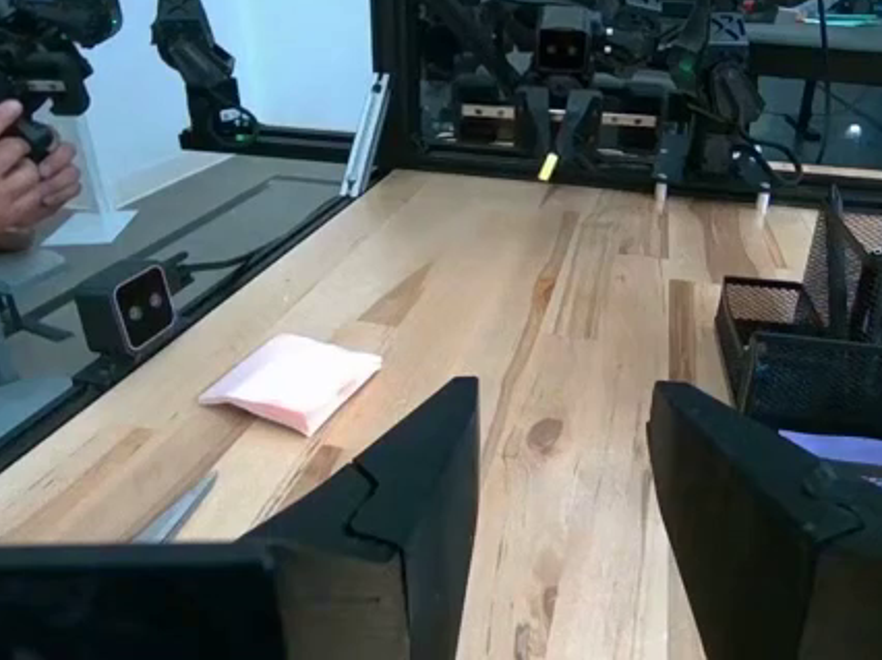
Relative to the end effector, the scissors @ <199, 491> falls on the left.
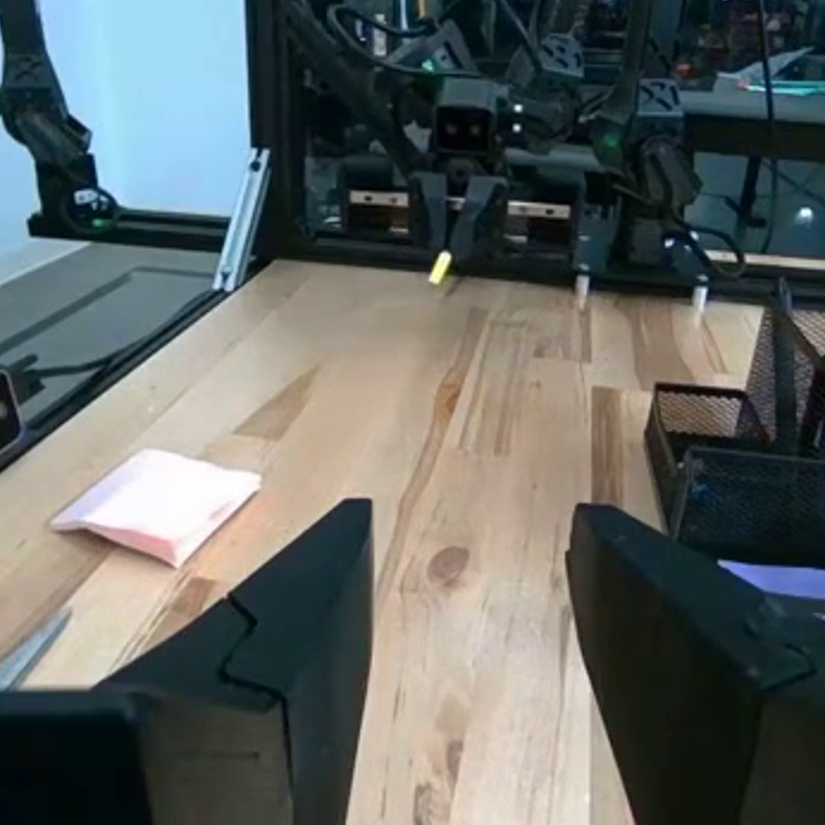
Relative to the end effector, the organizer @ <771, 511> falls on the right.
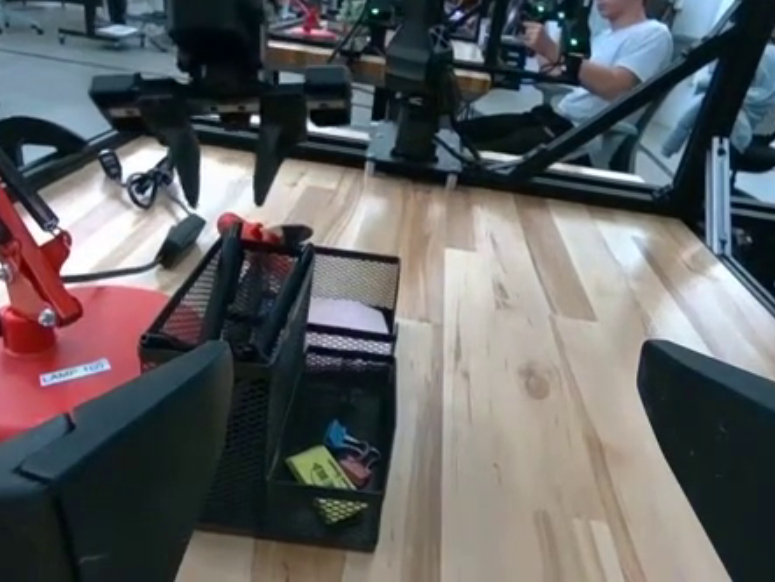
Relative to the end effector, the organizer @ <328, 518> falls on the left.
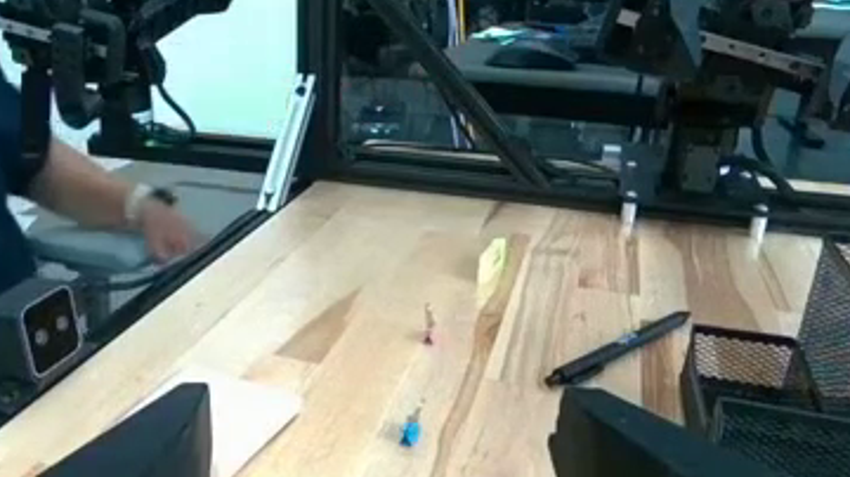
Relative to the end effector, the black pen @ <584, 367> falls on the right.
